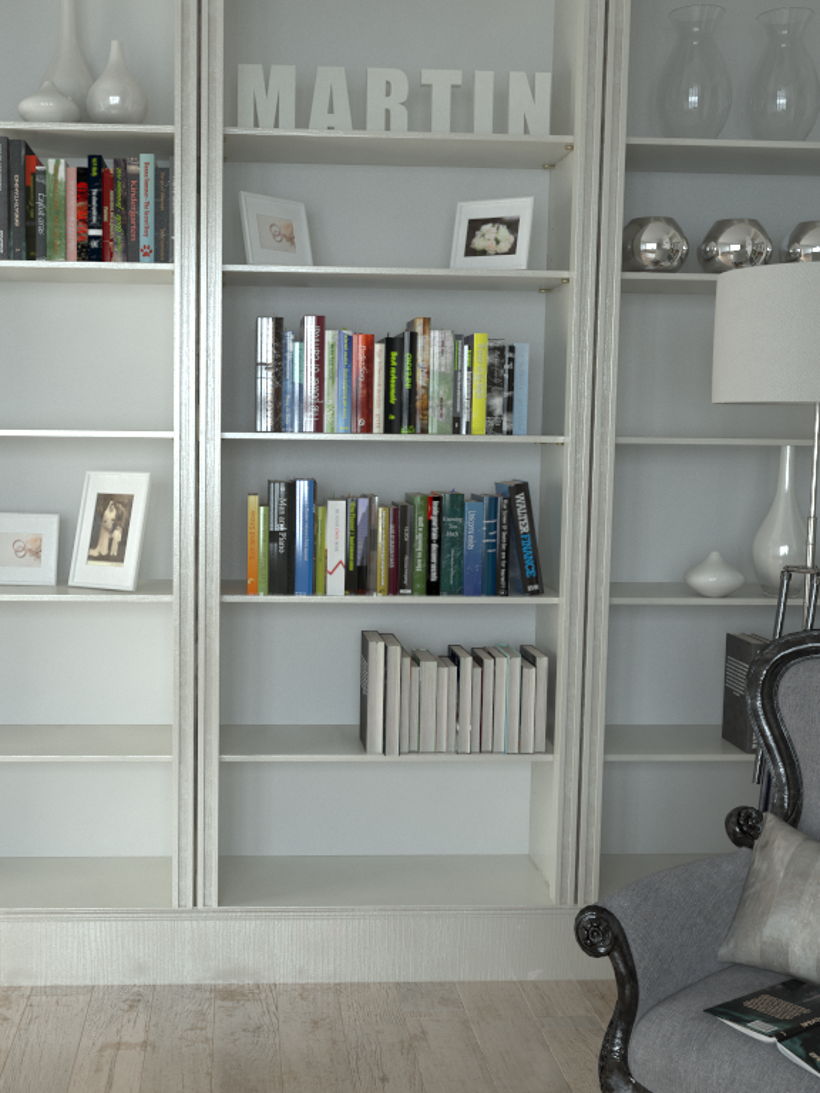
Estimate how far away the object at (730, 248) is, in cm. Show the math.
Edges: (698, 249), (772, 249)
Physical size ~ 18.9 cm
Apparent size = 772 - 698 = 74 px
Focal length ~ 1260 px
Distance = focal length * physical size / apparent size = 1260 * 18.9 / 74 = 321.8 cm
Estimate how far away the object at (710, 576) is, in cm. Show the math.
Edges: (698, 563), (729, 593)
Physical size ~ 11.2 cm
Apparent size = sqrt((729 - 698)**2 + (593 - 563)**2) = 43 px
Distance = focal length * physical size / apparent size = 1260 * 11.2 / 43 = 328.2 cm
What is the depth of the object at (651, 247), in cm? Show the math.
Edges: (622, 244), (688, 245)
Physical size ~ 16.9 cm
Apparent size = sqrt((688 - 622)**2 + (245 - 244)**2) = 66 px
Distance = focal length * physical size / apparent size = 1260 * 16.9 / 66 = 322.6 cm
